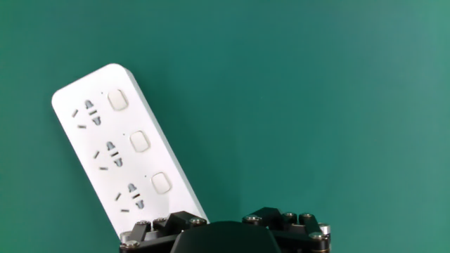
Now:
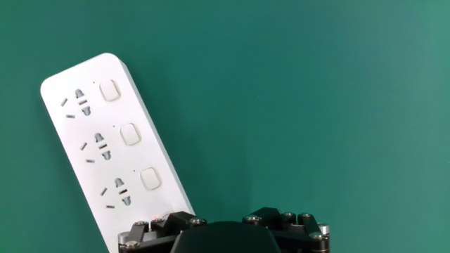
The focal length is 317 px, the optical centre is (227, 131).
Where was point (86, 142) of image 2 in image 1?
[98, 150]
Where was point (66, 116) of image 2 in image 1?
[78, 126]
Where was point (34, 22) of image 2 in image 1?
[40, 33]
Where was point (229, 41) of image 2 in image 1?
[231, 45]
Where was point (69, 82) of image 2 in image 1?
[78, 94]
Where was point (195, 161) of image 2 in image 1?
[203, 163]
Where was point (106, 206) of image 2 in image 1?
[121, 210]
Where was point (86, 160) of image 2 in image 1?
[99, 168]
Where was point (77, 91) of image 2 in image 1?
[87, 102]
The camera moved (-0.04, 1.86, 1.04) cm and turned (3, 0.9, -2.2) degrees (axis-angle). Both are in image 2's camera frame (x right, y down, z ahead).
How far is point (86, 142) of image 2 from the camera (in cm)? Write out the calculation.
In image 1: (98, 150)
Lens distortion: small
With the camera's turn undone = (98, 150) rotated by (-3, -0.9, 2.2) degrees = (91, 162)
Parallax in y = 162 - 142 = 20 px
Pixels from centre = 162 - 131 = 31 px
Depth = (focal length * move down - pixels from centre * move ahead) / parallax = (317 * 1.86 - 31 * 1.04) / 20 = (589.62 - 32.24) / 20 = 557.38 / 20 = 27.9 cm
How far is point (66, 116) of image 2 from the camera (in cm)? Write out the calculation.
In image 1: (78, 126)
Lens distortion: small
With the camera's turn undone = (78, 126) rotated by (-3, -0.9, 2.2) degrees = (72, 137)
Parallax in y = 137 - 116 = 21 px
Pixels from centre = 137 - 131 = 6 px
Depth = (focal length * move down - pixels from centre * move ahead) / parallax = (317 * 1.86 - 6 * 1.04) / 21 = (589.62 - 6.24) / 21 = 583.38 / 21 = 27.8 cm
